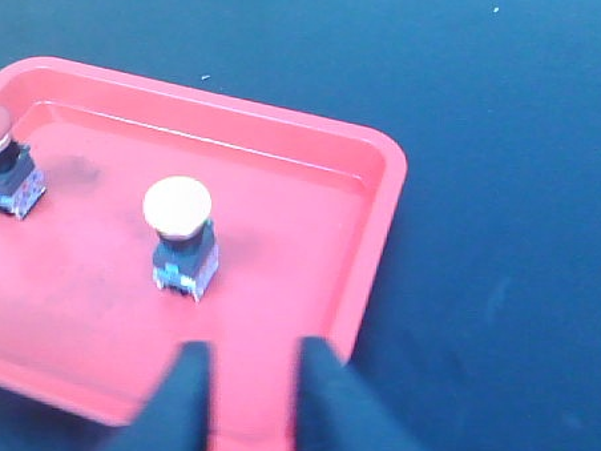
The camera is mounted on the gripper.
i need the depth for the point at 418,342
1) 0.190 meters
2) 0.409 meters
2
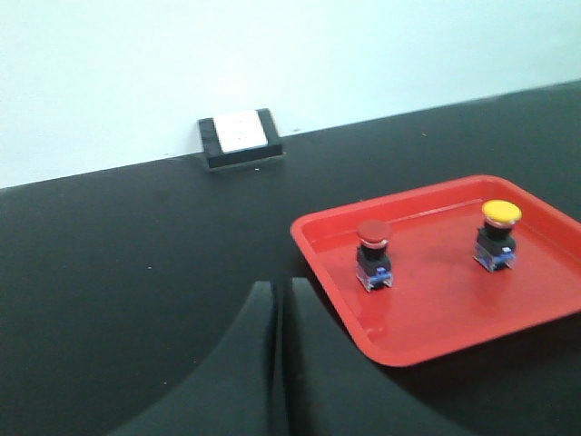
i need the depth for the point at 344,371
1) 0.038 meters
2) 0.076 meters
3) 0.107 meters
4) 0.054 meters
2
